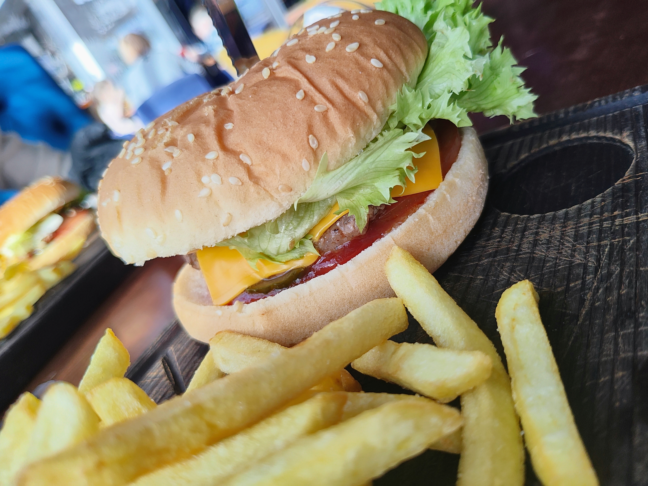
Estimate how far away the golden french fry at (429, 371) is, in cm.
10.0
